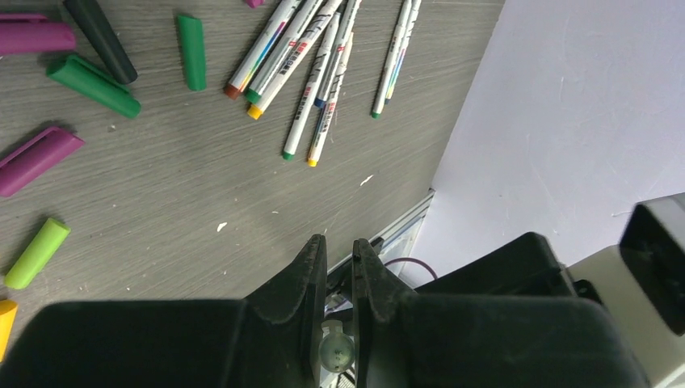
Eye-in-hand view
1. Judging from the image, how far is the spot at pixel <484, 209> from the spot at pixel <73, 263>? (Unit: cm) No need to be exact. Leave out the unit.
69
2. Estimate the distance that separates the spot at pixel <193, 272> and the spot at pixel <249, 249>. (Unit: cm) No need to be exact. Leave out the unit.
6
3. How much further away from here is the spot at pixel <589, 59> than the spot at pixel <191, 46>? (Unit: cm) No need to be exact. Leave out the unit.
33
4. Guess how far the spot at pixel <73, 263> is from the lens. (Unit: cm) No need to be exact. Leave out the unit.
22
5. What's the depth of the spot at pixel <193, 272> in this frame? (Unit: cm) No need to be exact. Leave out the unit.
31
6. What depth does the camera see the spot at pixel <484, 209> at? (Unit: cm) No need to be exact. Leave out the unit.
73
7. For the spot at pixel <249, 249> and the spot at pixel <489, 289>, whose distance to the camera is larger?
spot at pixel <249, 249>
